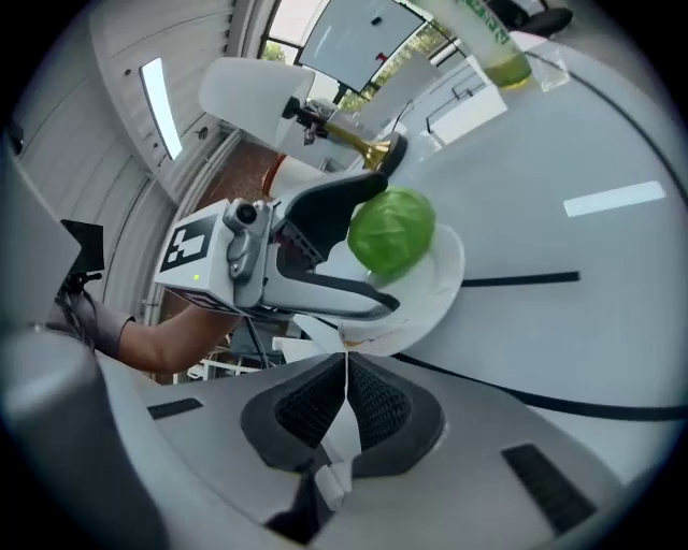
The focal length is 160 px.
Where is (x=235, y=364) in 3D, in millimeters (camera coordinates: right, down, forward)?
(-1645, 1360, 1975)

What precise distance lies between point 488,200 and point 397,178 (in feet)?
0.55

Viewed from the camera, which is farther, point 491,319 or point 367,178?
point 367,178

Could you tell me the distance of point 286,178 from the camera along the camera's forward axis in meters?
0.36

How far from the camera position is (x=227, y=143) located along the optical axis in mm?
2014

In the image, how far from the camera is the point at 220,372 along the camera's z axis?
1958mm

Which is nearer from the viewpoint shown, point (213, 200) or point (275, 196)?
point (275, 196)

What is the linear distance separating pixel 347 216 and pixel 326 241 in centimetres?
3.7

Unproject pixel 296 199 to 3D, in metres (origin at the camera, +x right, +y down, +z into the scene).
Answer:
(-0.043, -0.065, 0.129)

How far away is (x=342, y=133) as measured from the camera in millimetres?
243

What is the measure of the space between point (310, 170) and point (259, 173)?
3.26 metres

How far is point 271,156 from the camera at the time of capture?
9.167ft

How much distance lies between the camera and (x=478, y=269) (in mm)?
108

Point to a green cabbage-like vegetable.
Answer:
(391, 231)

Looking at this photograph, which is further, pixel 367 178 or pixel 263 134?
pixel 263 134

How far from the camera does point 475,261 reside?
111 mm

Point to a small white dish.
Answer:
(438, 281)

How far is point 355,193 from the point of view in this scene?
13.8 centimetres

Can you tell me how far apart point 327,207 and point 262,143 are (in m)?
4.11
